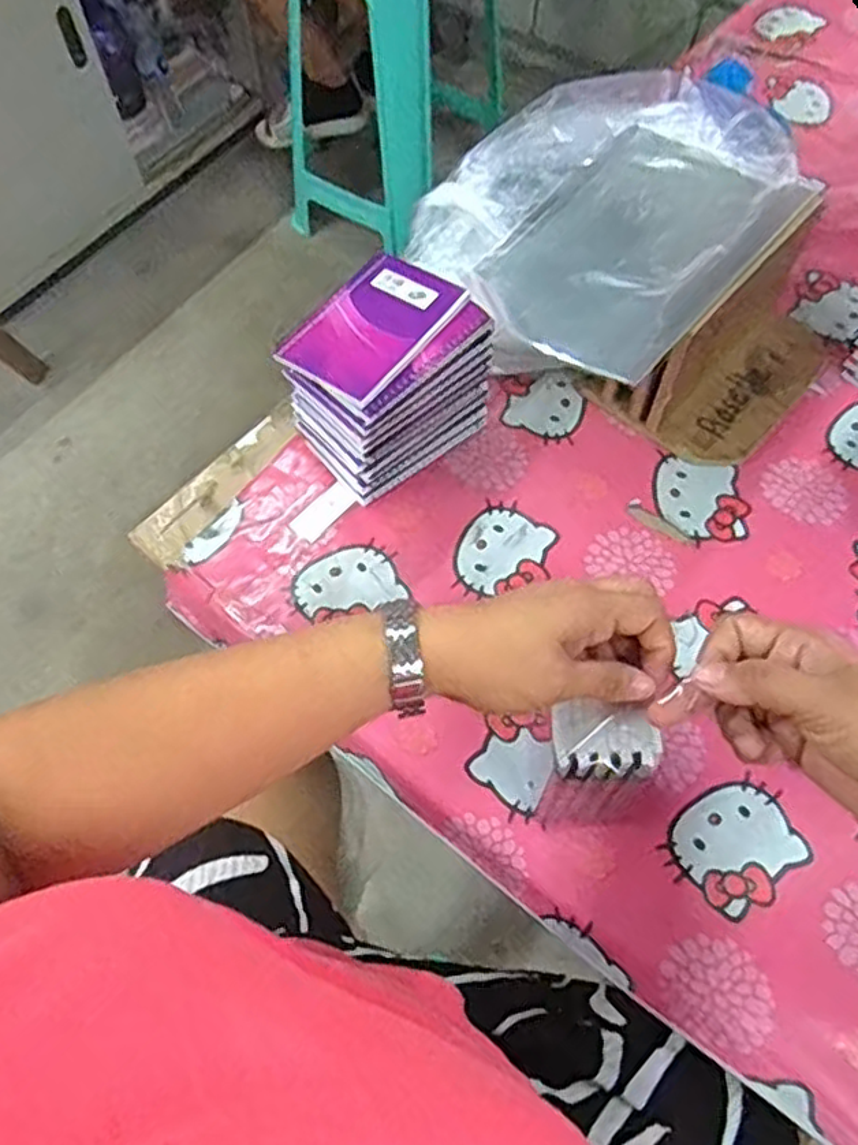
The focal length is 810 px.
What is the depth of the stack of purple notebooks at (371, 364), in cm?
64.1
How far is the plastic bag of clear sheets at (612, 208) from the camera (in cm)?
66.3
